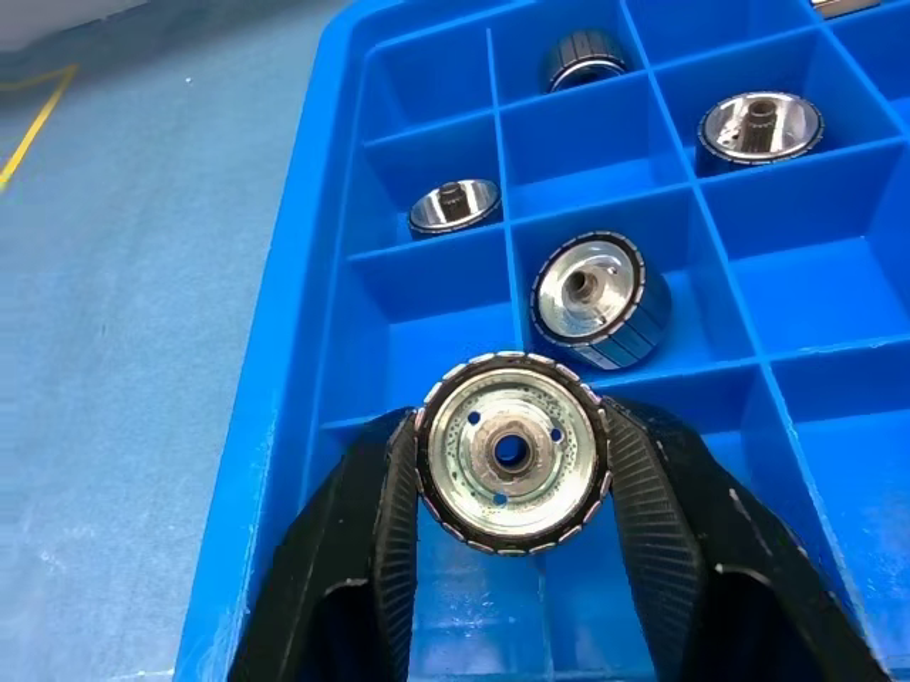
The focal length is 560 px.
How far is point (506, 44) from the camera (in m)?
0.216
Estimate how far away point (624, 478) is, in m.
0.100
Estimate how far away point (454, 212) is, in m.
0.186
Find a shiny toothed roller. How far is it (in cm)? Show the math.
Position in the image: (602, 304)
Edge pixels: (552, 254), (650, 352)
Span in pixels = √((650 - 552)² + (352 - 254)²) = 139 px
Physical span ≈ 3.8 cm
Distance = focal length · physical span / span in pixels = 560 · 3.8 / 139 = 15.3 cm
